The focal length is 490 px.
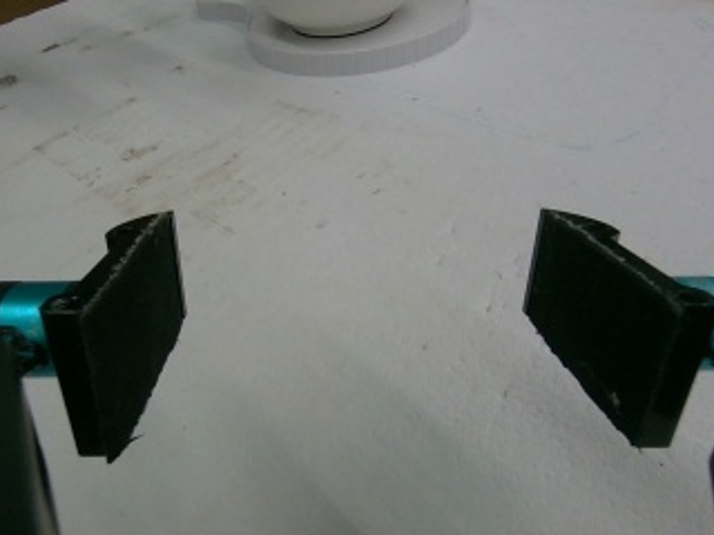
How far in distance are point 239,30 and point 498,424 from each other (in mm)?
375

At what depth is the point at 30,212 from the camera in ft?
0.79

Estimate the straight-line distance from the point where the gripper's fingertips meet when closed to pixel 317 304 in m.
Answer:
0.07

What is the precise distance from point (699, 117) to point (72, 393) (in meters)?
0.28

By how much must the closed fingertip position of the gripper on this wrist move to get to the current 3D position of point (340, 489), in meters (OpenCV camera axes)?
(-0.004, 0.055, 0.021)

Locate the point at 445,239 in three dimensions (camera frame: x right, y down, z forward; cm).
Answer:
(3.5, -1.1, 20.0)

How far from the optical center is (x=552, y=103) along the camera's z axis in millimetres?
265

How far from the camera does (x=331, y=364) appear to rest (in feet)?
0.53

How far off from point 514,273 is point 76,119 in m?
0.29

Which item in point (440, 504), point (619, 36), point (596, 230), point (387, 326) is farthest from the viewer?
point (619, 36)

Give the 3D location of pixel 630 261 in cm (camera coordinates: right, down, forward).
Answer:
(4.5, -0.1, 8.4)

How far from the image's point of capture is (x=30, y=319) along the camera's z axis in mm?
74

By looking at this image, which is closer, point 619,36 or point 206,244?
point 206,244

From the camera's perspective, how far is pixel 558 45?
1.029ft

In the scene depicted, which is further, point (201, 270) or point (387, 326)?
point (201, 270)

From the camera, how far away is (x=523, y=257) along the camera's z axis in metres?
0.19

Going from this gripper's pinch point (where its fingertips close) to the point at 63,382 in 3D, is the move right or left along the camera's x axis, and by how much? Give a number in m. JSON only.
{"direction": "left", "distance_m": 0.043}

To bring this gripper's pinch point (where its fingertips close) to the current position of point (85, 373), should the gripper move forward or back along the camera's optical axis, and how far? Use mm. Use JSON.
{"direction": "back", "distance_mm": 44}

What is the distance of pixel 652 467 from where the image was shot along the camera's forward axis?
0.13 metres

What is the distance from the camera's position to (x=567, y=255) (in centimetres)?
9.7

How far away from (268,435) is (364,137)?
0.552ft

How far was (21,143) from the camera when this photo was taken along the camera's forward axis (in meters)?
0.29

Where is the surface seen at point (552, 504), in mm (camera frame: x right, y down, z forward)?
(50, 61, 128)

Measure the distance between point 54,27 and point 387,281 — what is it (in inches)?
19.05

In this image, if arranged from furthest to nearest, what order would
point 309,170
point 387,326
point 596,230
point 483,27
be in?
point 483,27, point 309,170, point 387,326, point 596,230

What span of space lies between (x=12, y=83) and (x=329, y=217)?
330 millimetres

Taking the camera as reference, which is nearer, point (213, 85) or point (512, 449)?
point (512, 449)
